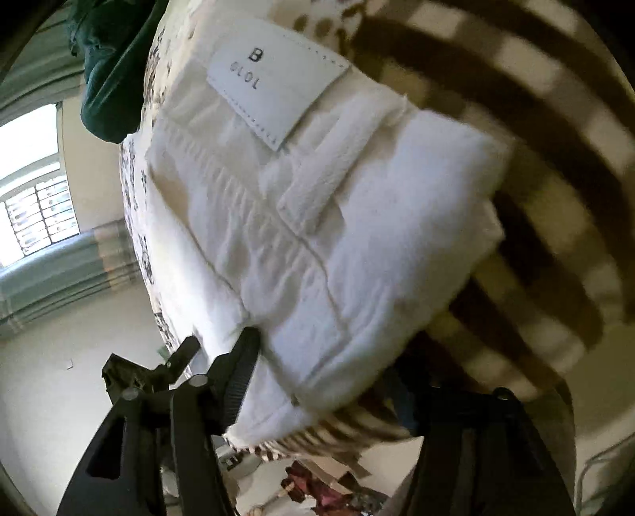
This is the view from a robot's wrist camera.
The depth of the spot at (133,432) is 4.7 centimetres.
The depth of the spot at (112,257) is 220.4 centimetres.
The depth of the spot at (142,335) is 225.8 centimetres.
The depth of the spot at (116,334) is 208.2 centimetres.
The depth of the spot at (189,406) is 6.1 centimetres.
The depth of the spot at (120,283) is 245.1 centimetres.
